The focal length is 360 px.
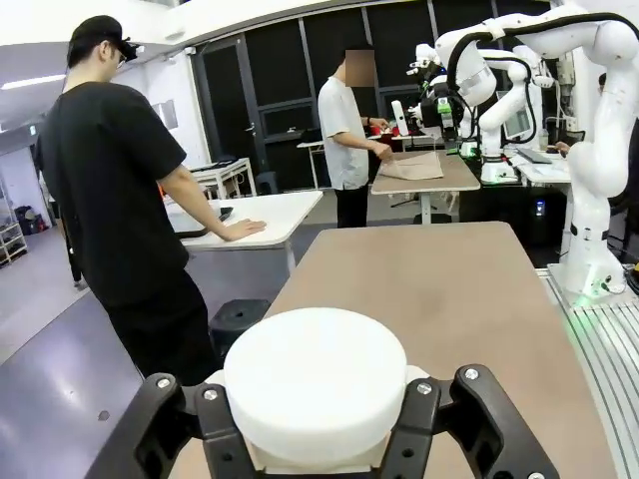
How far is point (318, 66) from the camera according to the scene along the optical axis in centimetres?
469.5

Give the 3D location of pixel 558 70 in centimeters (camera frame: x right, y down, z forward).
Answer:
(306.7, -224.4, 349.6)

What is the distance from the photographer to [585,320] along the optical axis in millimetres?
708

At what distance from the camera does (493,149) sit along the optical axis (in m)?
1.771

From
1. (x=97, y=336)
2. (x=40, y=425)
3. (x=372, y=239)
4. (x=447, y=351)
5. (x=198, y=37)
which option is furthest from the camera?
(x=198, y=37)

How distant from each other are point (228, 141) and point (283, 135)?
3.214 ft

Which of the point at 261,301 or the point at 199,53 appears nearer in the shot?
the point at 261,301

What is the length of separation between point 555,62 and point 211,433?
518.7 centimetres

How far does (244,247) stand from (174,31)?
469.9 cm

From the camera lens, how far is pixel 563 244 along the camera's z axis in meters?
1.832

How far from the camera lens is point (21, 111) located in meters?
4.220

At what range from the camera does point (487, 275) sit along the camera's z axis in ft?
2.441

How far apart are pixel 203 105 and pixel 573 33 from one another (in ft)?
18.400

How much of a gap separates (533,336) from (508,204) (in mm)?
1649

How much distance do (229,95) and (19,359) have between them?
4613 mm

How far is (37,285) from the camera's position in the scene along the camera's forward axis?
3.452 m

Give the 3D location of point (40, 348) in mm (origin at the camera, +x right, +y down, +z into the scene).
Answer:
(-2266, 839, 2234)

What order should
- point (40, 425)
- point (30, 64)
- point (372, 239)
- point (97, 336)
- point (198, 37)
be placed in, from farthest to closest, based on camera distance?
point (198, 37) > point (30, 64) > point (97, 336) > point (40, 425) > point (372, 239)

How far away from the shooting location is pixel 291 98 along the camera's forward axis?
5019 millimetres

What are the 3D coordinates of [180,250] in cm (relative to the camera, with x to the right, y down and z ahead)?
(-46.0, 1.7, 114.2)

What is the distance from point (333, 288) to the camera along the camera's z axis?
81.0cm

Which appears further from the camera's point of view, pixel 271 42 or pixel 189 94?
pixel 189 94

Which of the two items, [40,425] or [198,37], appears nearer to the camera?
[40,425]
